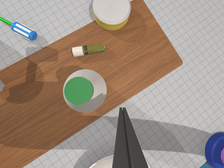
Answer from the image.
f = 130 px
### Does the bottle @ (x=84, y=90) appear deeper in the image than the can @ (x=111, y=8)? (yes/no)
No.

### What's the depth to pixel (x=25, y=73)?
0.283 m.

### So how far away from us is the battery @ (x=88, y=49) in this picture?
0.273 m.

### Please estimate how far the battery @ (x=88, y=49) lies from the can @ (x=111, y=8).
0.101 m.

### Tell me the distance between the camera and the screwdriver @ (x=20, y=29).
0.266 m.

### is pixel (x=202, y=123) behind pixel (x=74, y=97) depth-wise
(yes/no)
Yes.

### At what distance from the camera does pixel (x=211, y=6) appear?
0.320 m.

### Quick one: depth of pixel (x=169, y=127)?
0.297 m.

